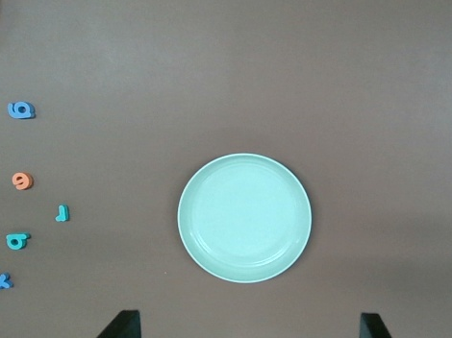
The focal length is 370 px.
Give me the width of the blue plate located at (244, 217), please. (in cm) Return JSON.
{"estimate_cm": 19.8}
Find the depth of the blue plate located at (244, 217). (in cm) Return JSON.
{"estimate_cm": 57.4}
